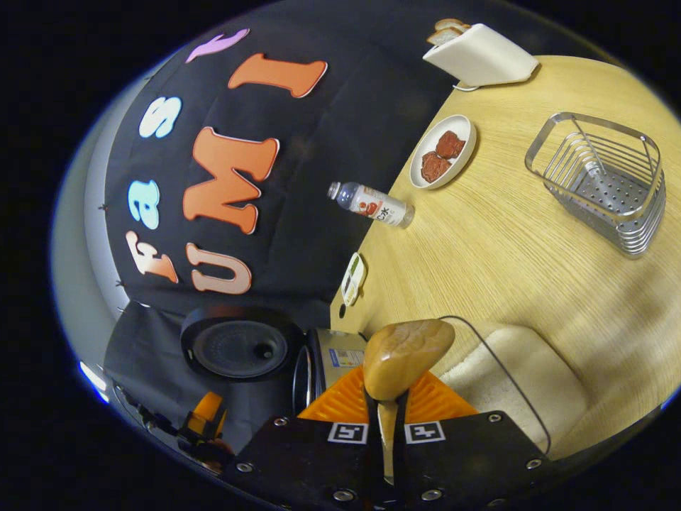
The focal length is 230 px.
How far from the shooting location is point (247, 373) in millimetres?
406

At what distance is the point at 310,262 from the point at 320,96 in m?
0.64

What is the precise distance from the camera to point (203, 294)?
2.924ft

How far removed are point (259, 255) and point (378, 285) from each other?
477 mm

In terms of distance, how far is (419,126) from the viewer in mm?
537

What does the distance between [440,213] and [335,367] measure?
33.4 centimetres

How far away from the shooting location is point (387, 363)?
82 millimetres

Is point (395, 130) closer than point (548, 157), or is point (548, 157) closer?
point (548, 157)

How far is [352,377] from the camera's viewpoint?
0.11 m

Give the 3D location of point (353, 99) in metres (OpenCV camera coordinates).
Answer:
(0.008, -0.490, 0.491)

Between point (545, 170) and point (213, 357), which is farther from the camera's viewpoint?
point (213, 357)

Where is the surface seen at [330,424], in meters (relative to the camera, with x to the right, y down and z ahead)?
(-0.008, 0.072, 0.064)

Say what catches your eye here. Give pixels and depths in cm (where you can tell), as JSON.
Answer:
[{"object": "clear rice container", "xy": [518, 370]}, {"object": "wire chopstick holder", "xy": [602, 181]}, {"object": "wooden spoon", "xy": [405, 358], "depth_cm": 8.0}]

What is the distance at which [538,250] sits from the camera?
0.17m

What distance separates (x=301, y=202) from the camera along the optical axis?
699 mm

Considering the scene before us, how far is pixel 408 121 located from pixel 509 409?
733mm

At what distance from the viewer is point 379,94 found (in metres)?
0.48
